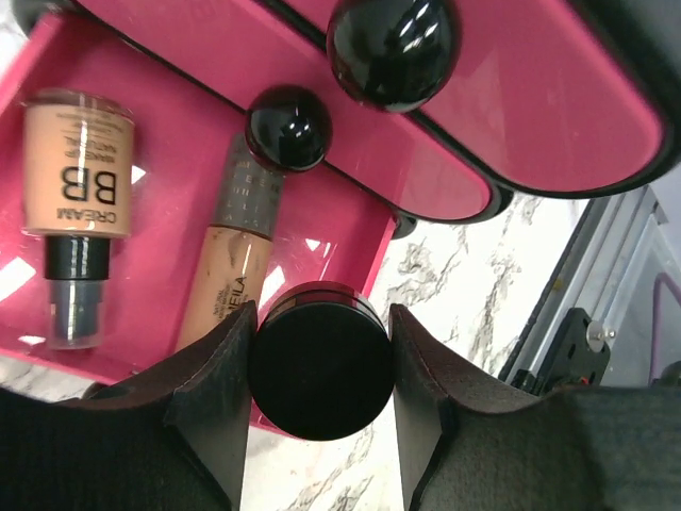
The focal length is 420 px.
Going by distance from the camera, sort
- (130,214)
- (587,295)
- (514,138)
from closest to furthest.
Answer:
(514,138) → (130,214) → (587,295)

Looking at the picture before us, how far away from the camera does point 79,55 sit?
17.8 centimetres

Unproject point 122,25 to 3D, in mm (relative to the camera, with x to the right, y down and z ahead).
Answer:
(-74, -79, 138)

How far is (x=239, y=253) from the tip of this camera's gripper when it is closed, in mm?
56

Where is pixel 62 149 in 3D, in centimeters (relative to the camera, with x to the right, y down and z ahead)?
(-10.3, -4.1, 15.1)

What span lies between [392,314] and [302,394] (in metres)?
0.04

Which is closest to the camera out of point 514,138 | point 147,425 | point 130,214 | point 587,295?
point 147,425

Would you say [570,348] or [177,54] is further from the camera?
[570,348]

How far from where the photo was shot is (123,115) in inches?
6.61

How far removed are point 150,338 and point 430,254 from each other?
0.19 metres

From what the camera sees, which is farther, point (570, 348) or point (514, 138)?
point (570, 348)

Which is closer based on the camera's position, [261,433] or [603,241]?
[261,433]

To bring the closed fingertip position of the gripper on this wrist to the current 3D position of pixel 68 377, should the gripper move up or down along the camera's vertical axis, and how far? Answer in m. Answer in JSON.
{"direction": "down", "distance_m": 0.033}

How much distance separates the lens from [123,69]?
192 millimetres

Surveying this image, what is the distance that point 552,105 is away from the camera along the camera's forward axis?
0.11 meters

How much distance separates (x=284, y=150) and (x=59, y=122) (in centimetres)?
8.7

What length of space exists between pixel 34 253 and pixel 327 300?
0.14m

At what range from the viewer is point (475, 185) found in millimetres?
163

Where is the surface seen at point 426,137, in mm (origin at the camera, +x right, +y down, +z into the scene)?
(28, -43, 144)

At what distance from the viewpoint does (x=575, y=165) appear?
0.13 meters

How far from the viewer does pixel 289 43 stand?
122mm

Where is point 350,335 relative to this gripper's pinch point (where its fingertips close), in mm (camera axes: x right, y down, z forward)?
(9, 3, -26)

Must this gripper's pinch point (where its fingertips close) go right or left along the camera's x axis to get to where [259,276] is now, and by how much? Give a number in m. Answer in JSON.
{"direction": "left", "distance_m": 0.032}

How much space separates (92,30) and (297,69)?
0.353ft

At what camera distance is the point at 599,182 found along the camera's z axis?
0.14 meters

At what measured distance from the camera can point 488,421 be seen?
0.146ft

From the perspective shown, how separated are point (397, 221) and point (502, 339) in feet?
0.56
